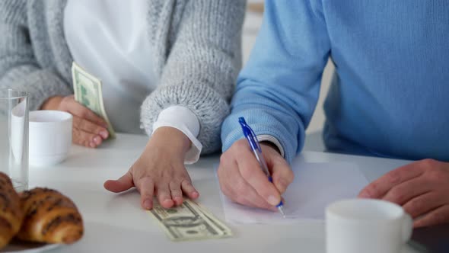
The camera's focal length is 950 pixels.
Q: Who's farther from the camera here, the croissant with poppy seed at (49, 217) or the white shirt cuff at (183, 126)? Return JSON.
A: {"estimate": "white shirt cuff"}
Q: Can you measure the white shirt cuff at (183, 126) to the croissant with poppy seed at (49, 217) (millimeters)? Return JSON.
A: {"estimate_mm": 381}
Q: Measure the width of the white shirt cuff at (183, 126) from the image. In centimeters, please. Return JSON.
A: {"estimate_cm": 8.6}
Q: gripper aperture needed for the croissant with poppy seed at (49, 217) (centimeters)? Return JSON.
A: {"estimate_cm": 7.5}
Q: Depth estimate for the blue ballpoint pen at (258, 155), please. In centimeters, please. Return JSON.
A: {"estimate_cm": 121.2}
